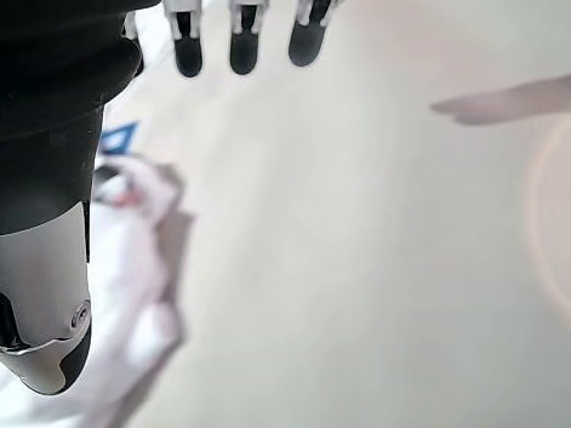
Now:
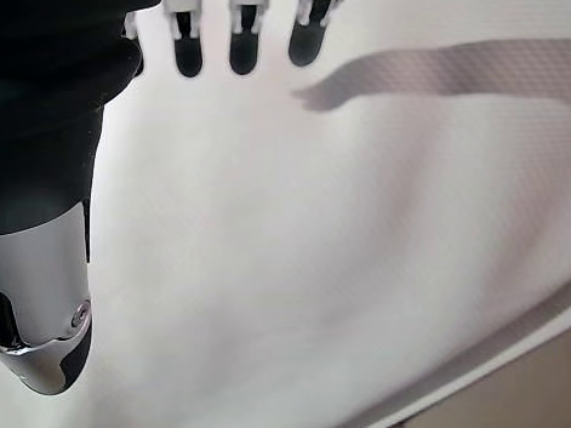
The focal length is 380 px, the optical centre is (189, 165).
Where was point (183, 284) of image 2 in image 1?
[448, 377]
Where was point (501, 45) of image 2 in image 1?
out of view
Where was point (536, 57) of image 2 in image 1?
out of view
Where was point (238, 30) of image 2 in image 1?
on the gripper
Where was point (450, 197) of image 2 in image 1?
out of view
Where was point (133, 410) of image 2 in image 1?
out of view
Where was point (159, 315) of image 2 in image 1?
[414, 411]
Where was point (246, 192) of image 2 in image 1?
[535, 273]
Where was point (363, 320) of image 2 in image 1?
out of view
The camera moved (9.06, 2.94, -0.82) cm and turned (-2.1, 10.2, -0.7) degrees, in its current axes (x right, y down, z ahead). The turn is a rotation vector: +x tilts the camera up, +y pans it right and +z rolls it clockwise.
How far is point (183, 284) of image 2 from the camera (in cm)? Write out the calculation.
Match in image 1: (448, 377)
Lens distortion: small
With the camera's turn undone = (448, 377) rotated by (2.1, -10.2, 0.7) degrees = (353, 343)
Shift in x = 353 - 183 = 170 px
Pixels from centre = 353 - 189 = 164 px
Depth = (focal length * move right - pixels from centre * move ahead) / shift = (380 * 9.06 - 164 * (-0.82)) / 170 = (3442.8 - (-134.48)) / 170 = 3577.28 / 170 = 21.0 cm
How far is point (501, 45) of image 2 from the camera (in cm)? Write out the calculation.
Match in image 1: out of view, so can't triangulate
Estimated depth ~ 17.9 cm
